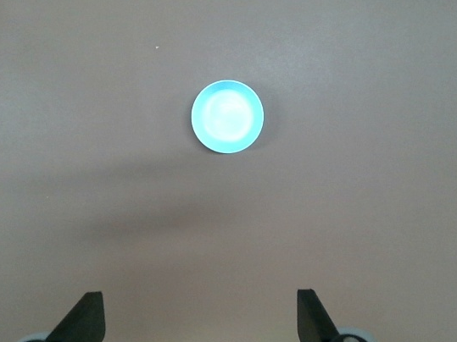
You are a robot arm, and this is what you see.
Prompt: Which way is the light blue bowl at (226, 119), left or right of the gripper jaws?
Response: right

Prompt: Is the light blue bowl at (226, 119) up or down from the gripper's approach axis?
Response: up

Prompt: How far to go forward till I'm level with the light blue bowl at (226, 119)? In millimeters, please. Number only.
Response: 435

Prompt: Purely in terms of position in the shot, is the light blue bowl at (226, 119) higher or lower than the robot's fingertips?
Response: higher

